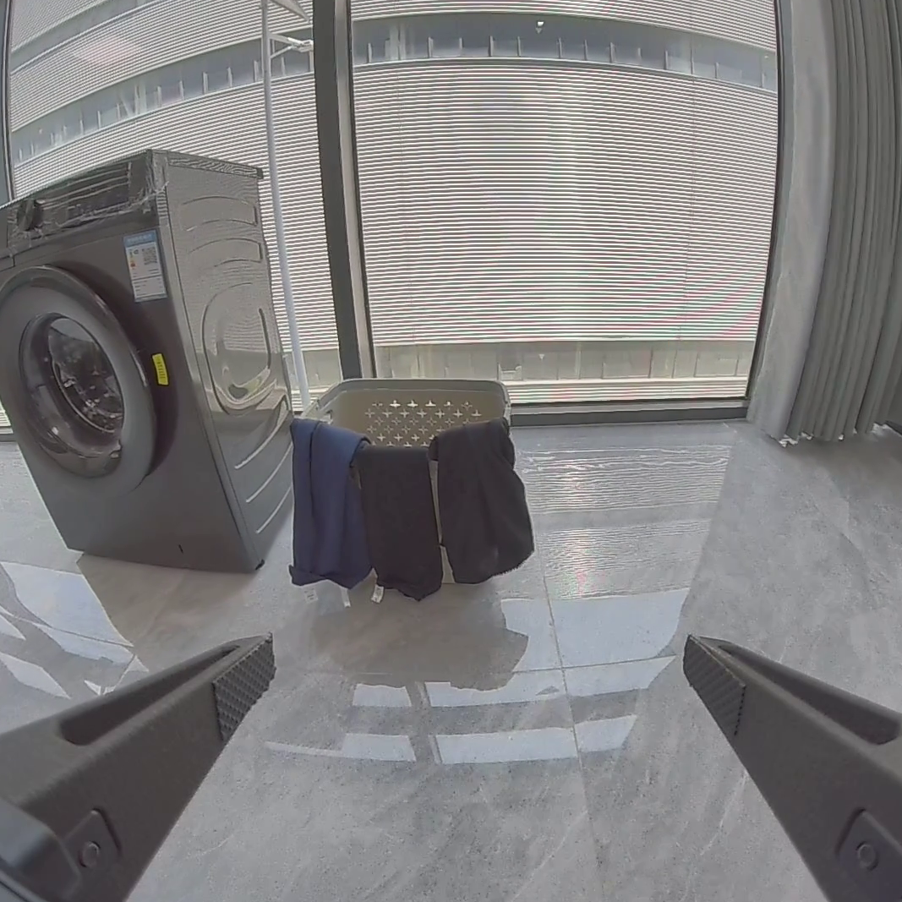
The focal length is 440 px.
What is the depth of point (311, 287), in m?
1.337
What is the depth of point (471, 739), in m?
0.557
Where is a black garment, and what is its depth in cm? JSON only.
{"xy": [486, 527], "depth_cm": 69.0}
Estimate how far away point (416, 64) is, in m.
1.085
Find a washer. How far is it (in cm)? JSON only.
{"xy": [120, 287], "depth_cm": 59.1}
